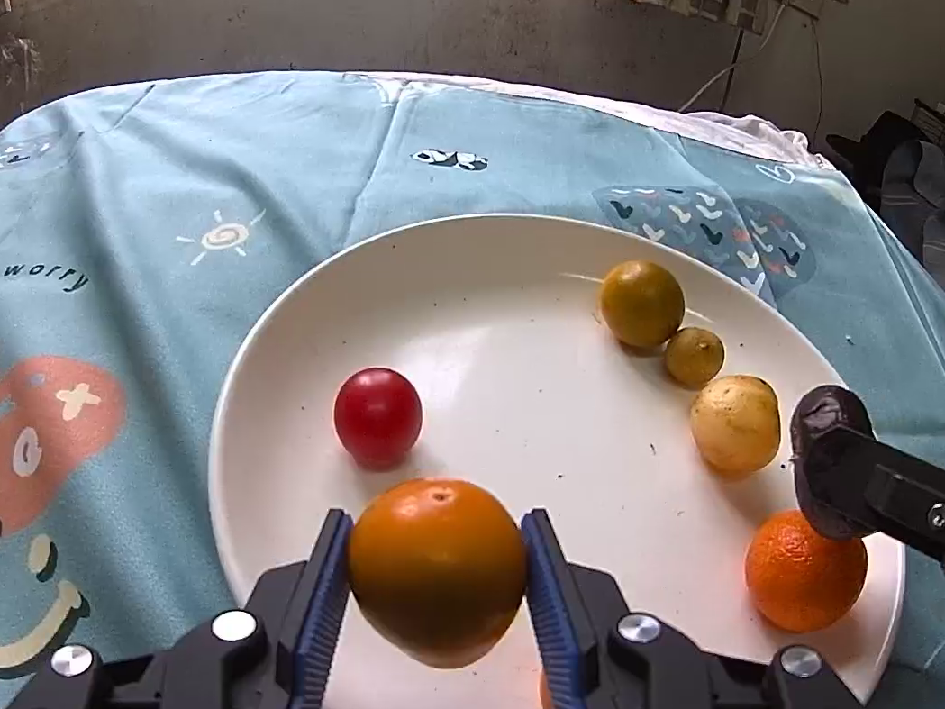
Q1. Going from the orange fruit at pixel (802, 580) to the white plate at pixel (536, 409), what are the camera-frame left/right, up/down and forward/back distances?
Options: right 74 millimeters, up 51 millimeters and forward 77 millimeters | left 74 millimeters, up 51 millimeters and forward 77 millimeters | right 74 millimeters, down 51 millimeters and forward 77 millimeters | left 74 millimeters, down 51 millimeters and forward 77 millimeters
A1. left 74 millimeters, up 51 millimeters and forward 77 millimeters

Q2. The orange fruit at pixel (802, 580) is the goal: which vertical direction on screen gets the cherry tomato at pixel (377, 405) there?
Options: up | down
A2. down

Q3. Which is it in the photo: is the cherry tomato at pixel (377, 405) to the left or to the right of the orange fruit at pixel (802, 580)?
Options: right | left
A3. left

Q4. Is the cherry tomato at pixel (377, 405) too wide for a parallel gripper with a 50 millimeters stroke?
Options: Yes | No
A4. No

